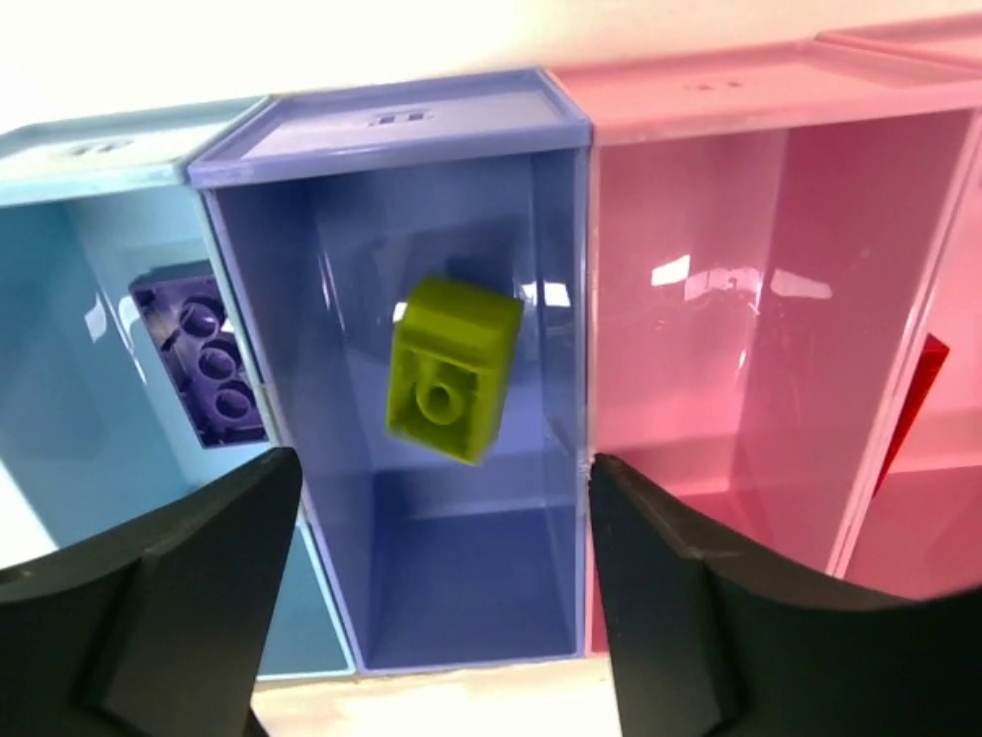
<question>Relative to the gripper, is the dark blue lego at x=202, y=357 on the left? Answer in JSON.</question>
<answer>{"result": true}</answer>
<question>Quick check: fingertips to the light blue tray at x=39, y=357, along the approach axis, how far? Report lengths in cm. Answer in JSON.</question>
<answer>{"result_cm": 3.7}</answer>
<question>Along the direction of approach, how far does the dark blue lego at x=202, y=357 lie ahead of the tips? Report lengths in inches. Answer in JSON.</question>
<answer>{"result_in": 2.3}</answer>
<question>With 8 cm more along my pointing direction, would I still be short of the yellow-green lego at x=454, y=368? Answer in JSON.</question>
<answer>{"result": false}</answer>
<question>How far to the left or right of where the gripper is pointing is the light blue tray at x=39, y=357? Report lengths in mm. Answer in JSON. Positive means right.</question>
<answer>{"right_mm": -112}</answer>
